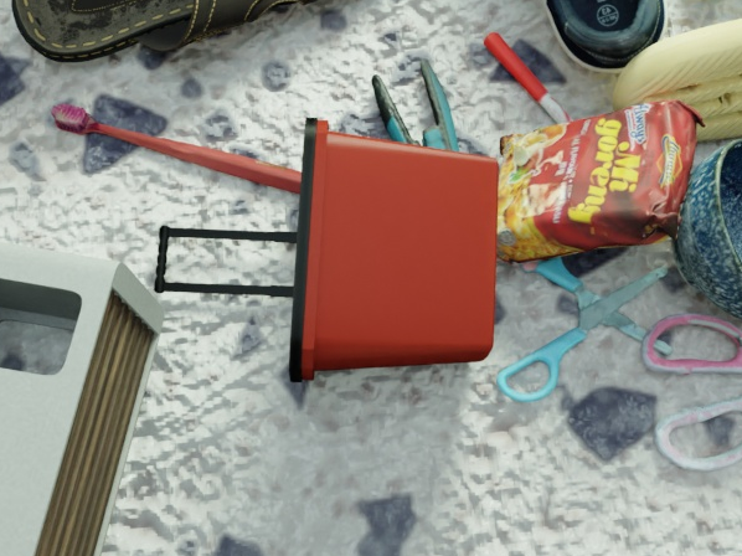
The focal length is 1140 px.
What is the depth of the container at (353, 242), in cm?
66.4
